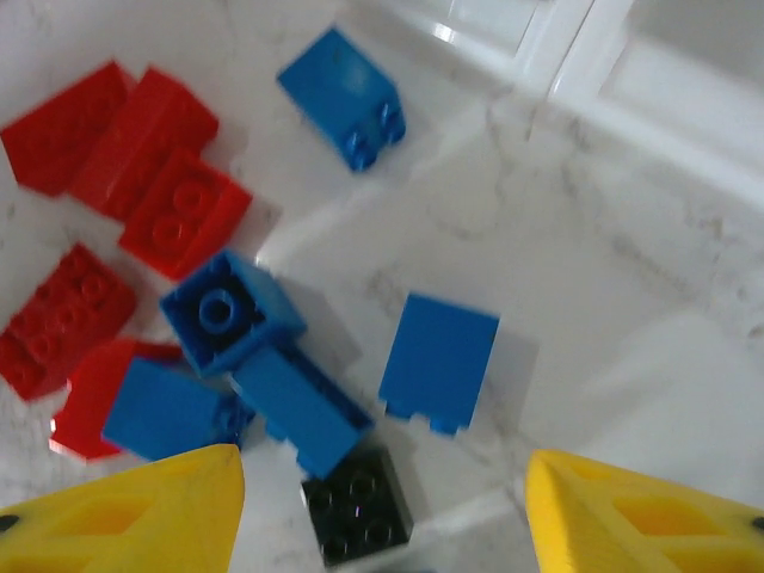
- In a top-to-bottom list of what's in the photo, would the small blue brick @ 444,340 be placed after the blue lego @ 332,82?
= yes
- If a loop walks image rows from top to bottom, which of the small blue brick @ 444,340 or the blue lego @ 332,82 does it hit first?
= the blue lego
